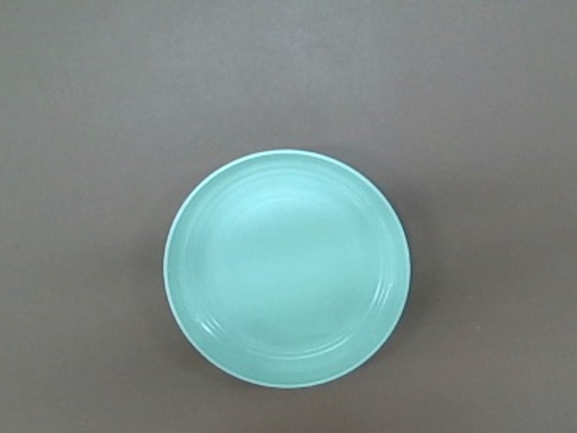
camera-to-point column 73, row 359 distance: 533 mm.
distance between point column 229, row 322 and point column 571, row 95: 336 mm.
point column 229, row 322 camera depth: 519 mm.
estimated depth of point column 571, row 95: 494 mm.
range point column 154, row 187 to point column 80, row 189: 60 mm.
